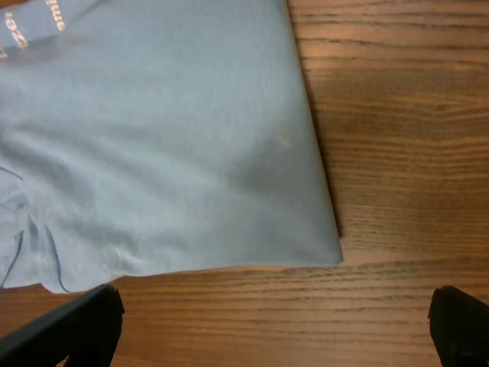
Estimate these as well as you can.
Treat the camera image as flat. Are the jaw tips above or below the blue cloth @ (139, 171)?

Below

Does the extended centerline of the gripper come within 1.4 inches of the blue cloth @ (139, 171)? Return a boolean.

False

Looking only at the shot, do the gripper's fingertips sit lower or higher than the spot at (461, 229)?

Lower

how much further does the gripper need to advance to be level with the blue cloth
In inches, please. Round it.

4 inches

